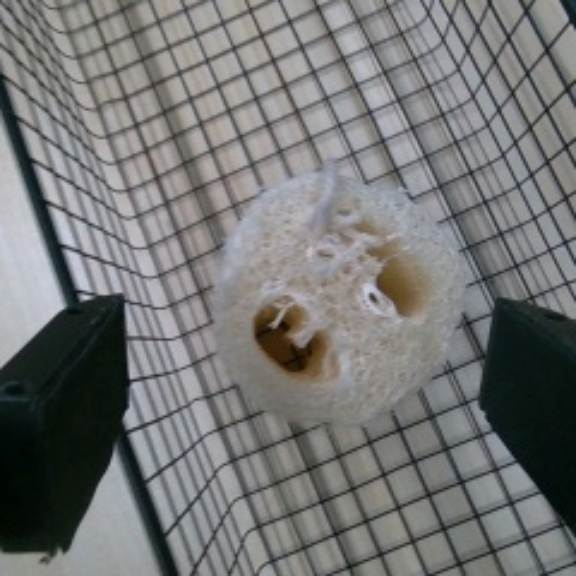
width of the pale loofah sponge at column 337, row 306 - 6 cm
